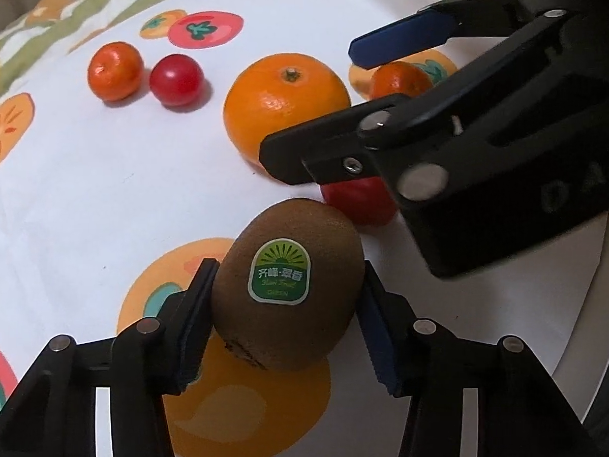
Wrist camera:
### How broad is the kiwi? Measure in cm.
4.5 cm

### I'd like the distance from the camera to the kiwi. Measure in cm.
8.6 cm

